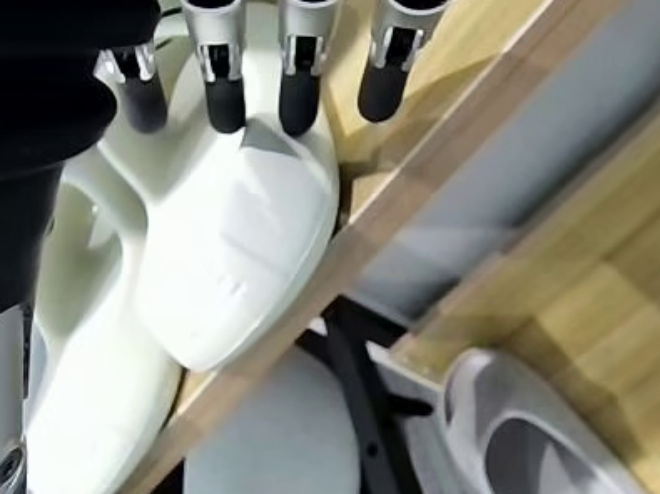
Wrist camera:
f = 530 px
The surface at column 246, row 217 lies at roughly 17 centimetres from the camera.
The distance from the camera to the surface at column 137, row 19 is 6 centimetres.
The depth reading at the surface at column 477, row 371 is 49 centimetres.
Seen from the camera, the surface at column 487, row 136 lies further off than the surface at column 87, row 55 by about 11 centimetres.
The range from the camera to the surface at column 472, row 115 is 16 centimetres.
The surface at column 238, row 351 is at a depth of 18 centimetres.
